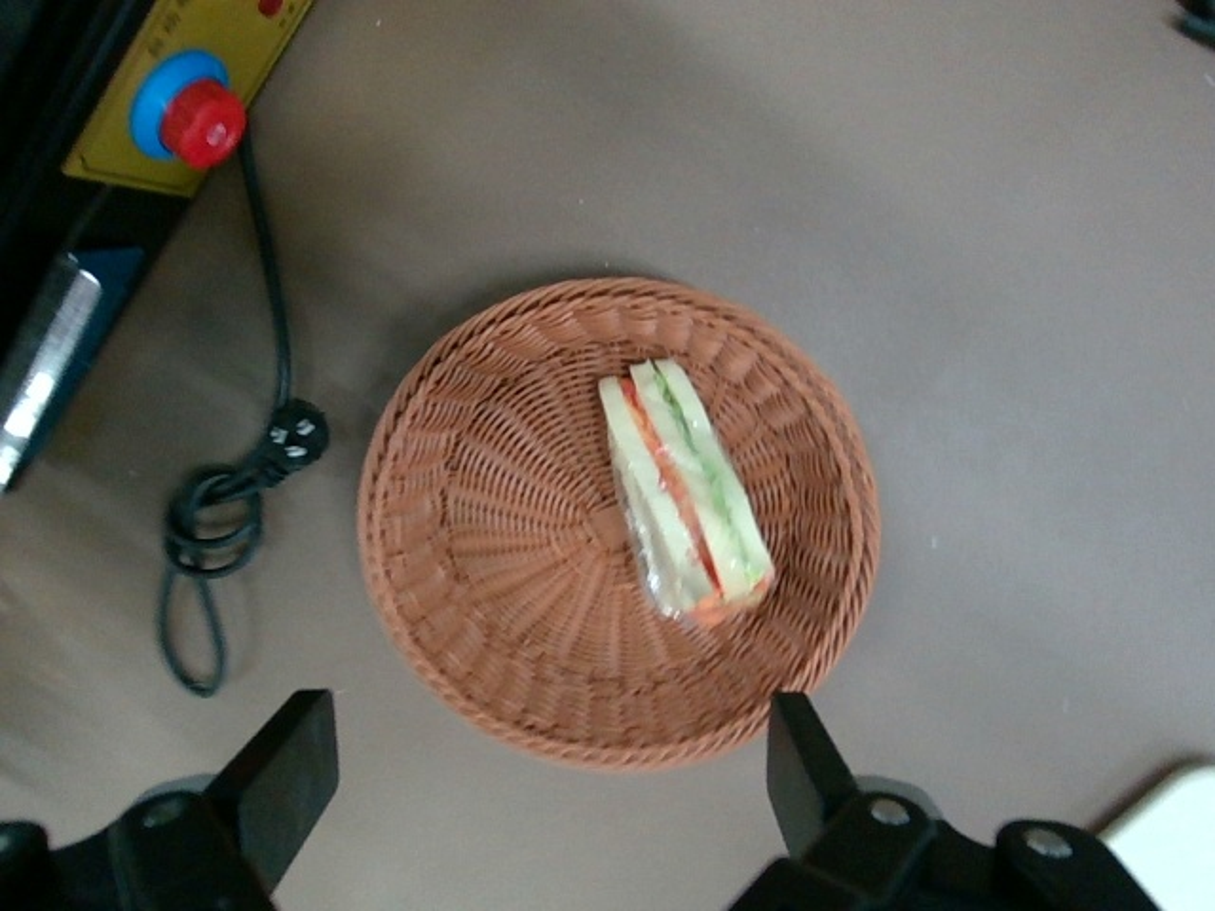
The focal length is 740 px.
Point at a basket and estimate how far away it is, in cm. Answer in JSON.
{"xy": [477, 551], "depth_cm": 46.5}
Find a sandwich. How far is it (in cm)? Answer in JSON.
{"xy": [684, 500], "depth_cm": 36.1}
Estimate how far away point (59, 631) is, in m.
0.506
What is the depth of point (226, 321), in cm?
44.8
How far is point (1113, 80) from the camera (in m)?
0.396
